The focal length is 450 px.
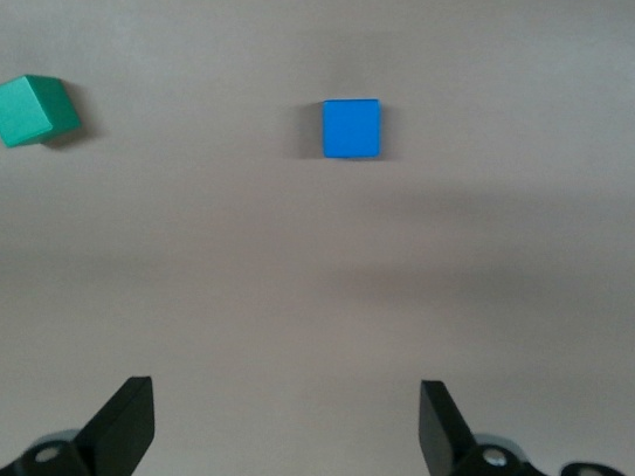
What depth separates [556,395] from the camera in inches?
20.63

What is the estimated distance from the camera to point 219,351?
50.8 cm

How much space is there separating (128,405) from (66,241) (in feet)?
1.317

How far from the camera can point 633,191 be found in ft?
1.494

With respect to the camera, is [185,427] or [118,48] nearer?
[118,48]

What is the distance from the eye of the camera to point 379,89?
0.428 m

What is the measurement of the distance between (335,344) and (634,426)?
1.226 ft

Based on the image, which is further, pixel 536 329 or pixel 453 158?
pixel 536 329

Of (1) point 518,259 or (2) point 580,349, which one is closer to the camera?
(1) point 518,259

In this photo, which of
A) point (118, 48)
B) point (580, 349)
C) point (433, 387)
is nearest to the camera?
point (433, 387)

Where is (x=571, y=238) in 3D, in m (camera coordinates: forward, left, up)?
(0.469, -0.266, 0.000)

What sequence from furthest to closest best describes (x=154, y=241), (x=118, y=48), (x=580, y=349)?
1. (x=580, y=349)
2. (x=154, y=241)
3. (x=118, y=48)

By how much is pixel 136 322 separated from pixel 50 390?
13.8 centimetres

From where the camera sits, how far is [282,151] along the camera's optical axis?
1.457 feet

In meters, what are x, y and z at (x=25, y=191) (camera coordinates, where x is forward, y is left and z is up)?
(0.456, 0.296, 0.048)

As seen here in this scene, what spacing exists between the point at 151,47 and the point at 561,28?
1.262 feet

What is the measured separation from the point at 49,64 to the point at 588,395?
2.211ft

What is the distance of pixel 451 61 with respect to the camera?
421 millimetres

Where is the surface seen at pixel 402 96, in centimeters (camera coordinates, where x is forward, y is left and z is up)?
(43.0, -8.2, 13.6)

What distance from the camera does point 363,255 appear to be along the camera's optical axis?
0.474 metres

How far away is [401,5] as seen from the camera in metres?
0.407

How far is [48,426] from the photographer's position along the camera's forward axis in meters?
0.537

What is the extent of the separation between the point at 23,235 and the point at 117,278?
10.4 centimetres
